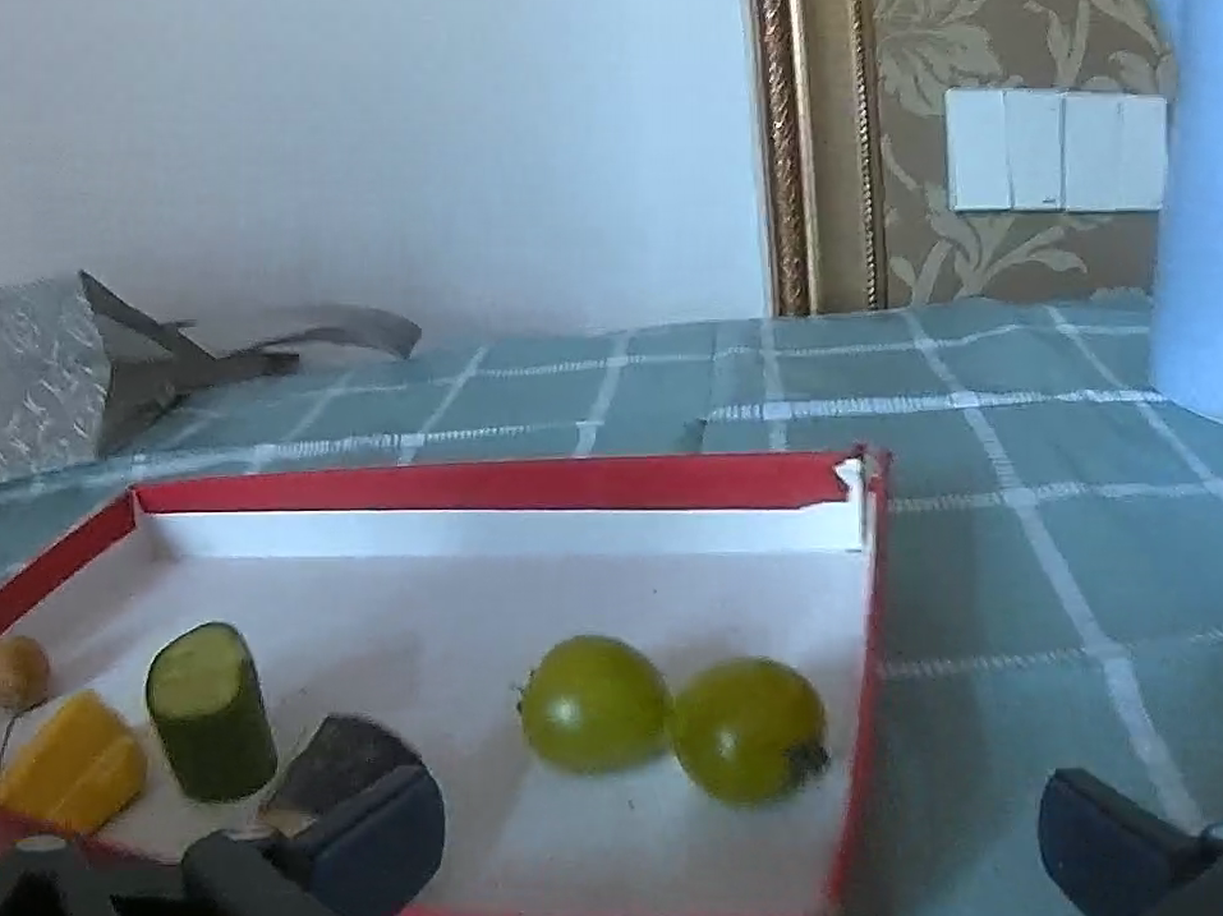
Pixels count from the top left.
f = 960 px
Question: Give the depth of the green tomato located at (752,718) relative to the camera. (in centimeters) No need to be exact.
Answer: 21 cm

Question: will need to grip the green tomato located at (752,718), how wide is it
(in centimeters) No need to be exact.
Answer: 3 cm

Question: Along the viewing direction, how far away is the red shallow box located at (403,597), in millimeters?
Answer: 319 mm

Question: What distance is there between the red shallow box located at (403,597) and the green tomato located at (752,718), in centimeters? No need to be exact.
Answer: 16 cm

